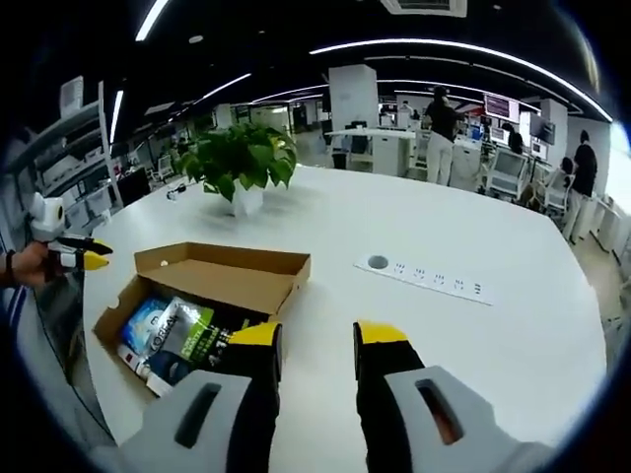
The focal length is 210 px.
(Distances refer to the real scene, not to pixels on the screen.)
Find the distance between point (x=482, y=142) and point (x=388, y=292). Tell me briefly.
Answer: They're about 4918 mm apart.
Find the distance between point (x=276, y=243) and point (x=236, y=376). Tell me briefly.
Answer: They're about 435 mm apart.
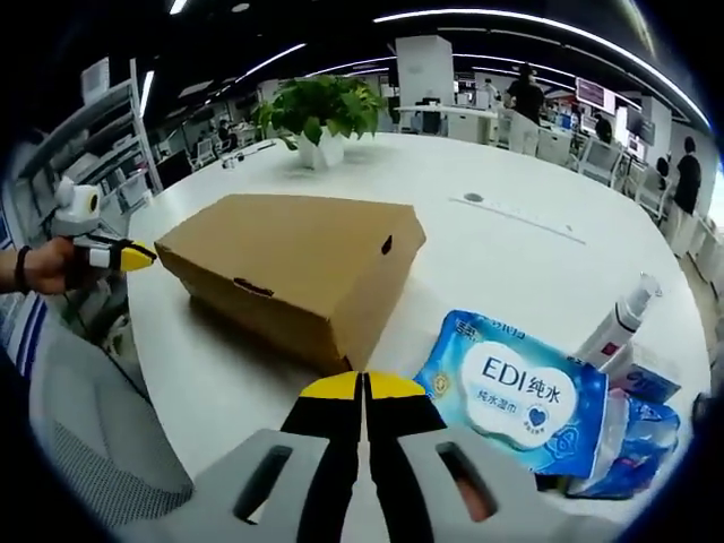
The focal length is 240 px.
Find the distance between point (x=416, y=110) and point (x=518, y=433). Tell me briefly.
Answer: They're about 3739 mm apart.
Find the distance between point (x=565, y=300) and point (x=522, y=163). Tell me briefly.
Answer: They're about 623 mm apart.
